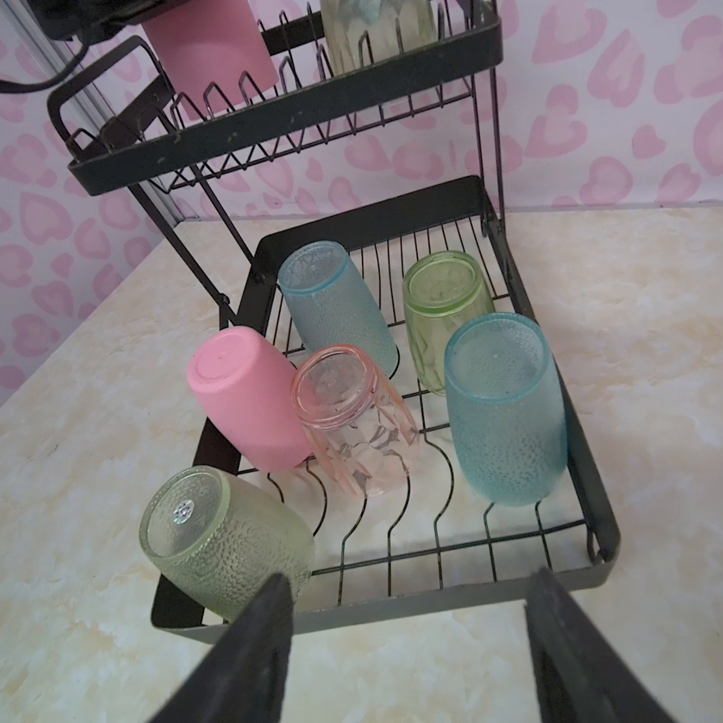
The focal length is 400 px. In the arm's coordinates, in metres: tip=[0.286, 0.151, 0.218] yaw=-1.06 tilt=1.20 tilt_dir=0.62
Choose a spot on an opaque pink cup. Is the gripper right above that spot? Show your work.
Opaque pink cup: pixel (211, 62)
Spot straight below the gripper: (495, 689)
Offset right in the picture ≈ -0.118 m
Offset up in the picture ≈ 0.290 m
Picture right, in the arm's axes = (cos(yaw), sin(yaw)) = (cos(-1.06), sin(-1.06)) = (0.489, -0.872)
Picture up, in the arm's axes = (-sin(yaw), cos(yaw)) = (0.872, 0.489)
Move = offset right · picture right + offset up · picture up = -0.118 · (0.489, -0.872) + 0.290 · (0.872, 0.489) = (0.195, 0.245) m
Target = tip + move = (0.286, 0.151) + (0.195, 0.245) = (0.481, 0.396) m
Length of the move = √(0.195² + 0.245²) = 0.313 m
Lined up (within 0.02 m)? 0.313 ≥ 0.02, so no
